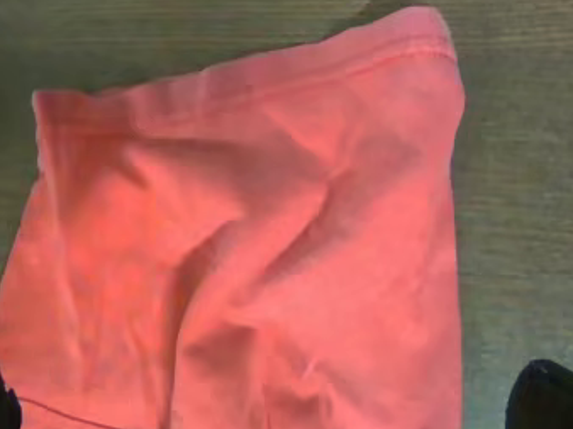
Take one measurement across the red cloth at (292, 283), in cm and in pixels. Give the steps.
Real size ≈ 19.0 cm
Opposite edges: (2, 282), (454, 285)
Size in the image = √((454 - 2)² + (285 - 282)²) = 452 px
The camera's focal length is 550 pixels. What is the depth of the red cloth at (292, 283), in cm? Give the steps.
Distance = focal length · real size / size in the image = 550 · 19.0 / 452 = 23.1 cm
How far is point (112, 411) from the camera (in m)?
0.236
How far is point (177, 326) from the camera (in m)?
0.226
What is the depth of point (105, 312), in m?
0.238
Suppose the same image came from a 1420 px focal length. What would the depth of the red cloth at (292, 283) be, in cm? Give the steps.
Distance = focal length · real size / size in the image = 1420 · 19.0 / 452 = 59.7 cm
